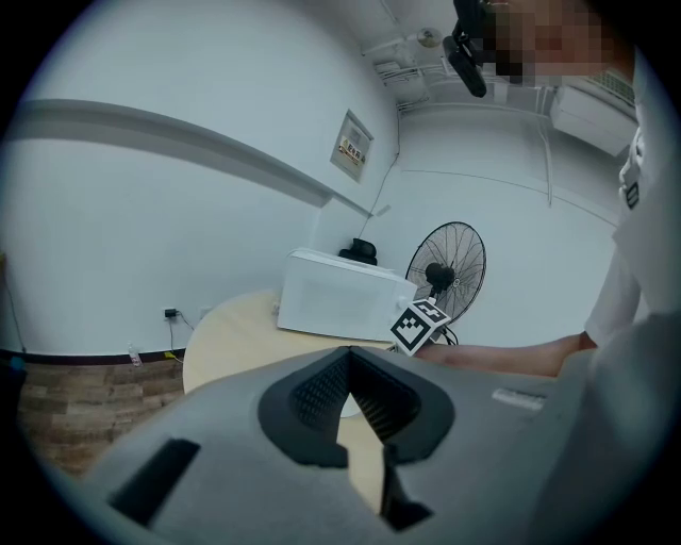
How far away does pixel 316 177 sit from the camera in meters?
1.112

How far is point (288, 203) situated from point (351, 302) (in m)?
1.028

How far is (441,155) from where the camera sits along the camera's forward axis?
1431 millimetres

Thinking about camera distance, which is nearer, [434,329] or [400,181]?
[434,329]

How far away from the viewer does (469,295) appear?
0.956 meters

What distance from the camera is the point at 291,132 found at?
2.747 feet

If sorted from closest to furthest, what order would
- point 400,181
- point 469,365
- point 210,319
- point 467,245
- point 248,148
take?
point 469,365 → point 210,319 → point 248,148 → point 467,245 → point 400,181

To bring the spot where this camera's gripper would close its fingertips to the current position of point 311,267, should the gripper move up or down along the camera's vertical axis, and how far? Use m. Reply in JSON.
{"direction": "up", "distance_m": 0.060}

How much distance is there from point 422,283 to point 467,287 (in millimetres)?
325

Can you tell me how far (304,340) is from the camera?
0.495m

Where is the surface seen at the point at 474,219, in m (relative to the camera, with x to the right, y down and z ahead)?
(1.288, -0.493, 1.280)

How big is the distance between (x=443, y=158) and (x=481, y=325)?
1.802m

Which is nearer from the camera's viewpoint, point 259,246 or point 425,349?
point 425,349

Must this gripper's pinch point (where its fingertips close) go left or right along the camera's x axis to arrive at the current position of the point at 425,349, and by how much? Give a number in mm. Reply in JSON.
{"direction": "right", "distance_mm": 131}

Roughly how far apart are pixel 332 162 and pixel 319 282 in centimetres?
115.9

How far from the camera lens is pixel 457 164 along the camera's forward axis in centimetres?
134.0

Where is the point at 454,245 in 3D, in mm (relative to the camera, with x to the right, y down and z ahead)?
(773, -170, 971)

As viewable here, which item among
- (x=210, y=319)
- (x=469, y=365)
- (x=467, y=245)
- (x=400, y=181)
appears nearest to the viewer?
(x=469, y=365)

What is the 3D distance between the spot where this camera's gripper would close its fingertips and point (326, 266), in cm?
37.9

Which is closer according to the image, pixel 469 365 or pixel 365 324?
pixel 469 365

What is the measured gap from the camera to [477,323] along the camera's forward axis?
1.198m

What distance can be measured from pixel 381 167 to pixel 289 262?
178.8 centimetres

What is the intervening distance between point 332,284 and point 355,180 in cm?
133.3

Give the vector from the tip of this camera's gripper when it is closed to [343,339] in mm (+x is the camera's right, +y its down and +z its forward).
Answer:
(-6, 198, 447)

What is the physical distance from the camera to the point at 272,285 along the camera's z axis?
51.65 inches

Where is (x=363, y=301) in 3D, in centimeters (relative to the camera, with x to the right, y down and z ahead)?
(7.0, 10.7, 52.9)

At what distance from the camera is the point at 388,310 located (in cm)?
55.5
